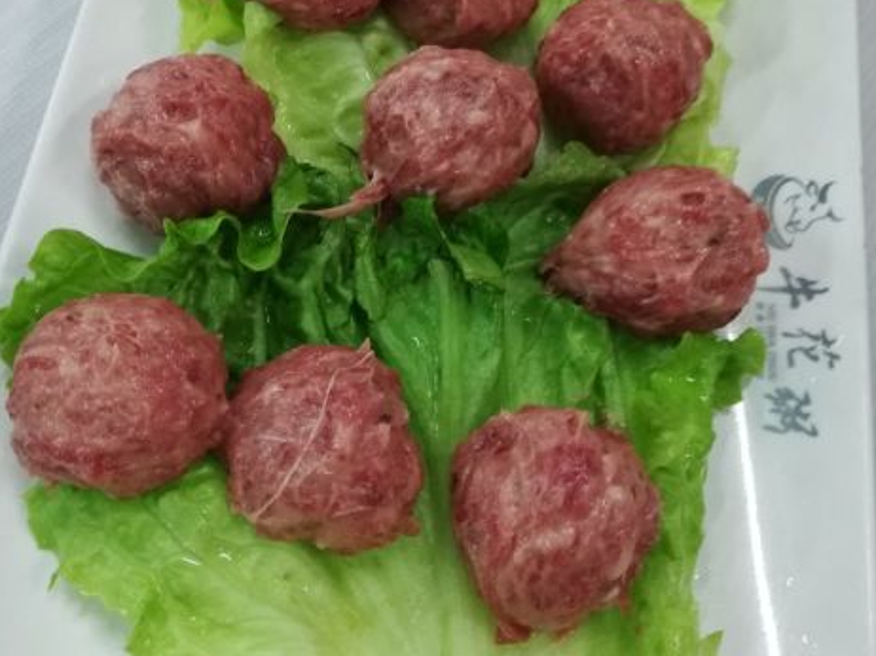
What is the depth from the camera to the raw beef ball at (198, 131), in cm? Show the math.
Edge pixels: (90, 143), (281, 143)
Physical size across the line of sight ≈ 4.6 cm
Size in the image = 281 − 90 = 191 px
Focal length ≈ 1000 px
Depth = focal length × physical size ÷ size in the image = 1000 × 4.6 ÷ 191 = 24.1 cm
